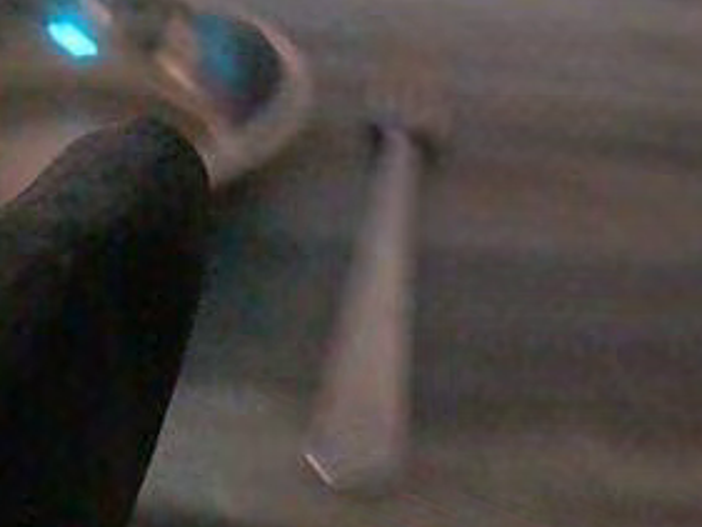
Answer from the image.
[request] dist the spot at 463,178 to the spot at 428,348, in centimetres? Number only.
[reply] 7.3
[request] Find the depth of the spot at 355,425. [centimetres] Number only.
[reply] 20.9
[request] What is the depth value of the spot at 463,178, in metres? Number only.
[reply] 0.288
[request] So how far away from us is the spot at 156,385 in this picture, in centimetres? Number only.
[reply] 8.9
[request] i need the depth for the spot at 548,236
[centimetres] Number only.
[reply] 26.8
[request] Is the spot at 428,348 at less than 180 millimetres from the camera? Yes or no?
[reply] No.
